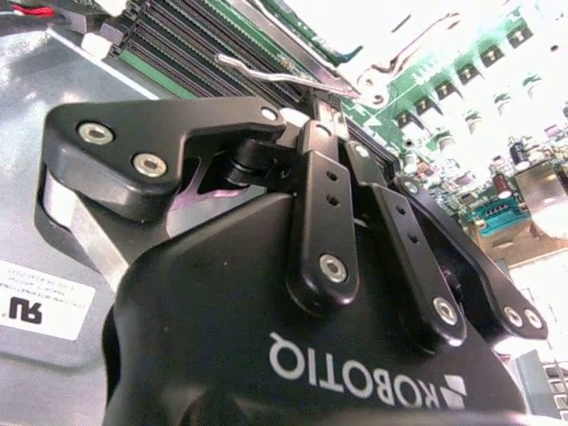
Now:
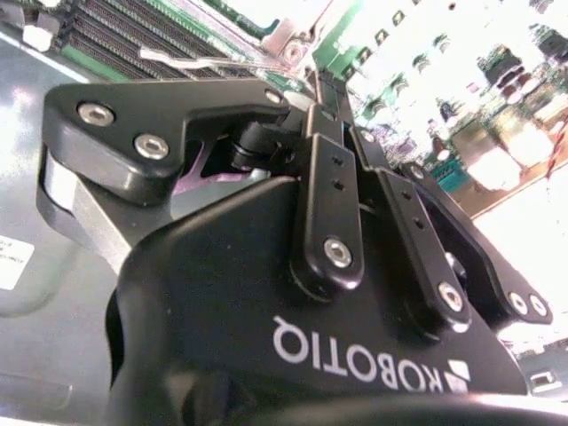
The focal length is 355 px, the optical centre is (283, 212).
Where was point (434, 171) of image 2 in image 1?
[488, 205]
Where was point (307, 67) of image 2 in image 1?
[378, 95]
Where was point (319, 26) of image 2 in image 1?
[403, 57]
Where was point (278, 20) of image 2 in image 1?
[361, 48]
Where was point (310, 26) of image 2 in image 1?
[392, 56]
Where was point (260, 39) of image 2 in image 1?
[336, 63]
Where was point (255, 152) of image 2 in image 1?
moved
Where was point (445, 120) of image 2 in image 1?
[516, 161]
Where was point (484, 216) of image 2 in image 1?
[538, 263]
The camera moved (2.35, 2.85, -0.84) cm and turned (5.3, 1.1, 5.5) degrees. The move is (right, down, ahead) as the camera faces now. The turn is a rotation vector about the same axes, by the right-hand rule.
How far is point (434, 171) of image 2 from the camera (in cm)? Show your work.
Match in image 1: (488, 205)
Lens distortion: small
With the camera's turn undone = (488, 205) rotated by (-5.3, -1.1, -5.5) degrees = (479, 219)
Shift in y = 219 - 171 = 48 px
Pixels from centre = 219 - 212 = 7 px
Depth = (focal length × move down - pixels from centre × move ahead) / shift = (355 × 2.85 - 7 × (-0.84)) / 48 = (1011.75 - (-5.88)) / 48 = 1017.63 / 48 = 21.2 cm
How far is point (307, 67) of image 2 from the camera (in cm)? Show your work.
Match in image 1: (378, 95)
Lens distortion: small
With the camera's turn undone = (378, 95) rotated by (-5.3, -1.1, -5.5) degrees = (359, 123)
Shift in y = 123 - 67 = 56 px
Pixels from centre = 123 - 212 = -89 px
Depth = (focal length × move down - pixels from centre × move ahead) / shift = (355 × 2.85 - (-89) × (-0.84)) / 56 = (1011.75 - 74.76) / 56 = 936.99 / 56 = 16.7 cm
